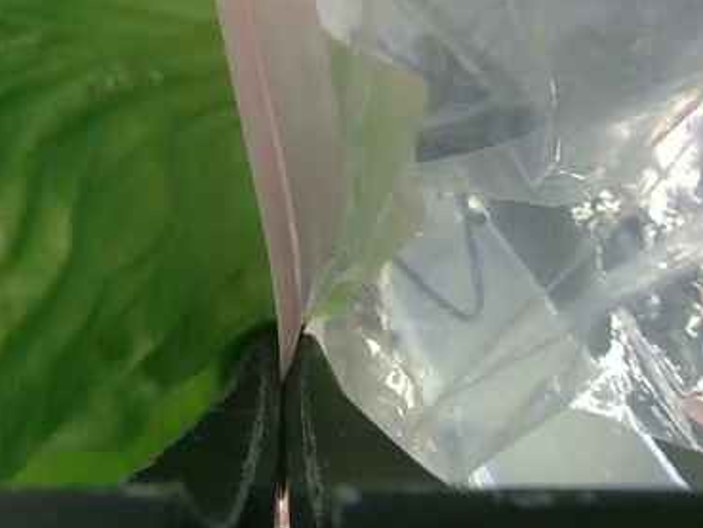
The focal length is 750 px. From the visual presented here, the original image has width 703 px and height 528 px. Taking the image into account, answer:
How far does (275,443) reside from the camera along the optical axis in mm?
90

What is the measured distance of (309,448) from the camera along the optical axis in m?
0.09

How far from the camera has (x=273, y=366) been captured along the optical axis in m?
0.12

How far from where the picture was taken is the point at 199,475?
0.258 feet

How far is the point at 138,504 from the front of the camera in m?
0.03

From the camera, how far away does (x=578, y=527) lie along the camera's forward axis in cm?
3.4

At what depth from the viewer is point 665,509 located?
3.5 centimetres

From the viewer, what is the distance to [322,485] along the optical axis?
0.250 ft
